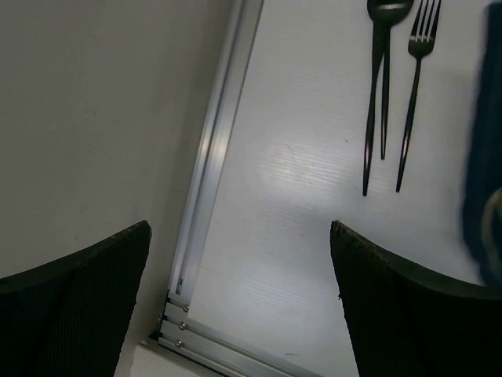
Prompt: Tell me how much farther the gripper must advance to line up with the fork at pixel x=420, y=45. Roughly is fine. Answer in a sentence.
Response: It's 0.27 meters.

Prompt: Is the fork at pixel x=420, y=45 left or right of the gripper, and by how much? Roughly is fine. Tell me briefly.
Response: 0.20 meters right, more or less.

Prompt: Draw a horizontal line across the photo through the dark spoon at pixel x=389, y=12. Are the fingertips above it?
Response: No.

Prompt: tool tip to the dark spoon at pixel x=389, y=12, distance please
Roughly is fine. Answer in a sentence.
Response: I'd put it at 0.34 meters.

